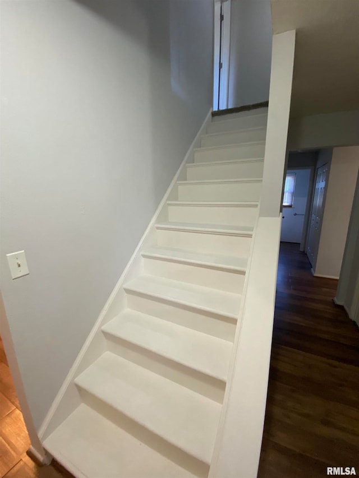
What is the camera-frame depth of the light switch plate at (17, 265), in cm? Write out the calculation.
Edges: (14, 252), (20, 277)
Physical size across the line of sight ≈ 11.9 cm
Apparent size = √((20 − 14)² + (277 − 252)²) = 26 px
Focal length ≈ 210 px
Depth = focal length × physical size / apparent size = 210 × 11.9 / 26 = 96.1 cm
